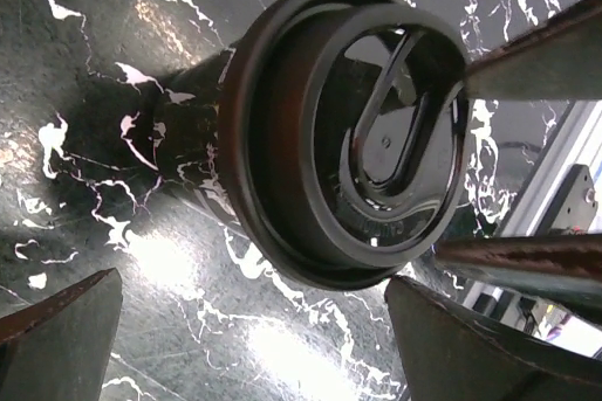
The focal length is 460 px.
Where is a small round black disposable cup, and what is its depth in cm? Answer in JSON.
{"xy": [273, 138], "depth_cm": 11.1}
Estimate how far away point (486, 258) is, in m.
0.10
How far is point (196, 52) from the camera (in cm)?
20.0
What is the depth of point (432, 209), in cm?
13.9
